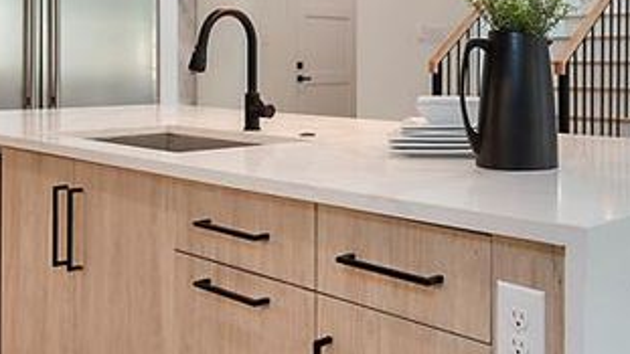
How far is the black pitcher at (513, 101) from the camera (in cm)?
159.4
